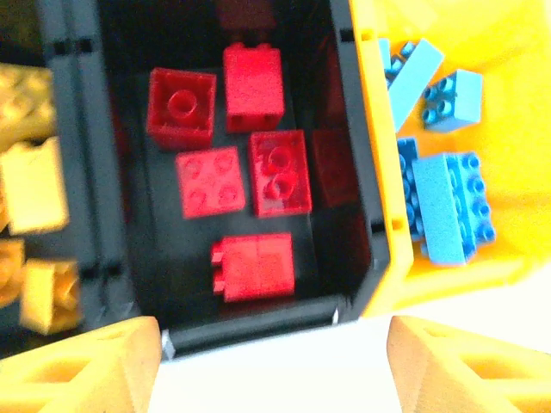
**Question:** Were the small red plastic lego brick at 181,111 exchanged with an item placed at the very middle of the picture, in which direction, right or left, would the small red plastic lego brick at 181,111 be carried?
**Answer:** right

**Question:** After spinning the image half a turn, is the small red plastic lego brick at 181,111 on the right-hand side?
**Answer:** yes

**Question:** If you crop this photo from the bottom edge upward, is the small red plastic lego brick at 181,111 the last of the two to be cut away, compared with the small red plastic studded brick at 255,262?
**Answer:** yes

